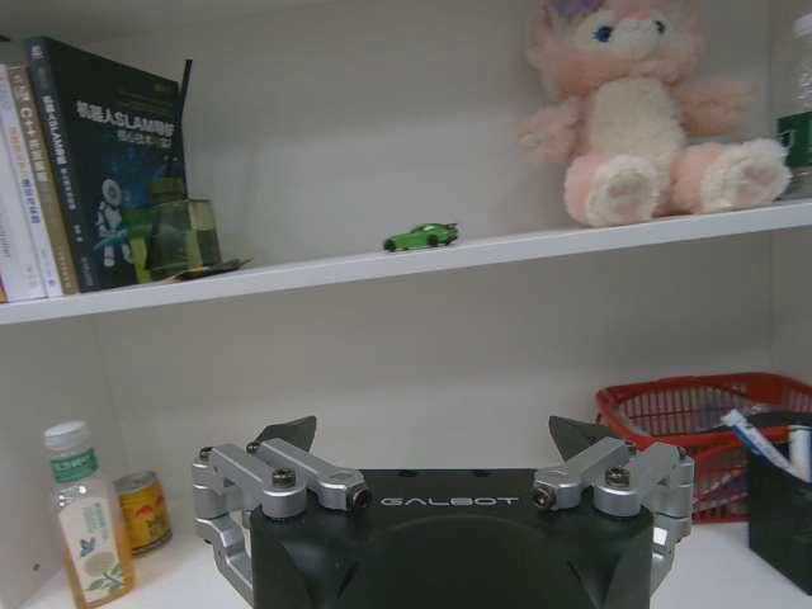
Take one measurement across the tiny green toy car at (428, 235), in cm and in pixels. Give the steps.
Real size ≈ 7.8 cm
Edges: (385, 241), (458, 232)
Size in pixels = sqrt((458 - 385)^2 + (241 - 232)^2) = 74 px
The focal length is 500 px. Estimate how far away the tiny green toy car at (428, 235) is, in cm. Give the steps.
Depth = focal length * real size / size in pixels = 500 * 7.8 / 74 = 52.7 cm
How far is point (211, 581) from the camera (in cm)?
57.2
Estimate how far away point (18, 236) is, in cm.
53.3
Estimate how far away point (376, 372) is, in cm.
72.2
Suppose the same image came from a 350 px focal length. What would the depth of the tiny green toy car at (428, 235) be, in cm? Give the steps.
Depth = focal length * real size / size in pixels = 350 * 7.8 / 74 = 36.9 cm
